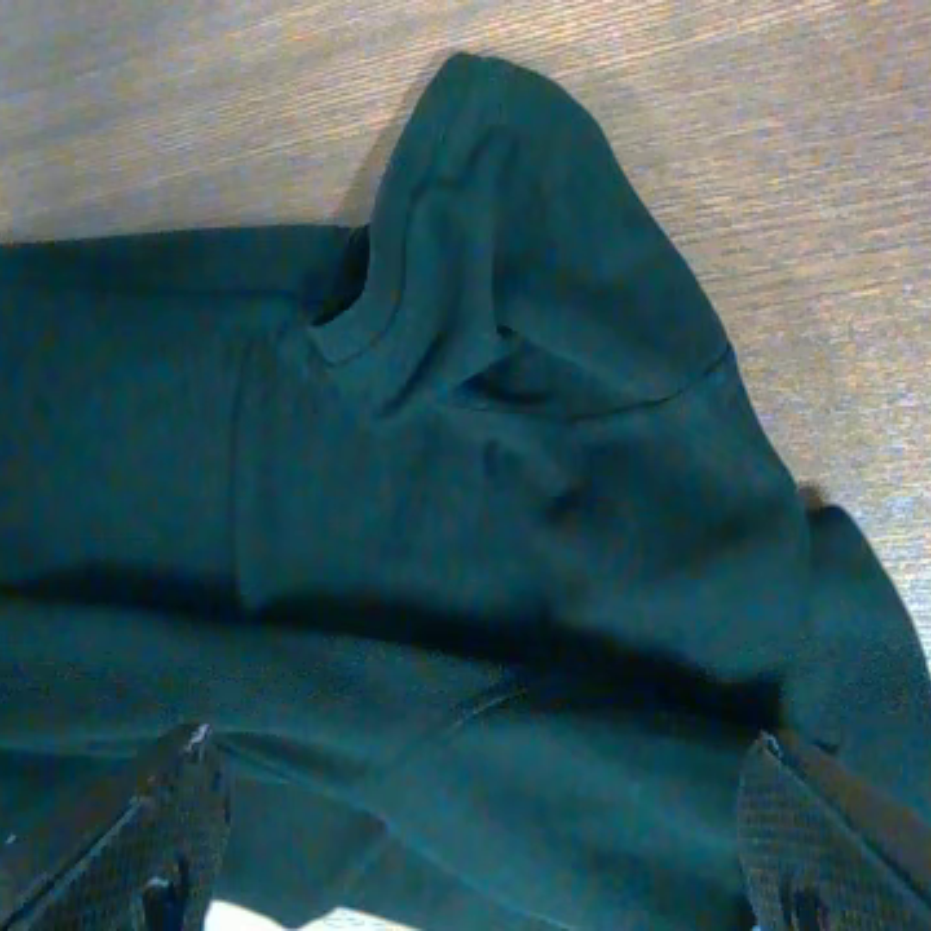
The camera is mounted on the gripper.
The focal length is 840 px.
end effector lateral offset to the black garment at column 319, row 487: 2.7 inches to the left
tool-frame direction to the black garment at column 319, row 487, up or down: down
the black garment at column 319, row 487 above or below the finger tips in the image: above
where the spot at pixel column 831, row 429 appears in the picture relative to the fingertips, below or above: above
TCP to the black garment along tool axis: 9.4 inches
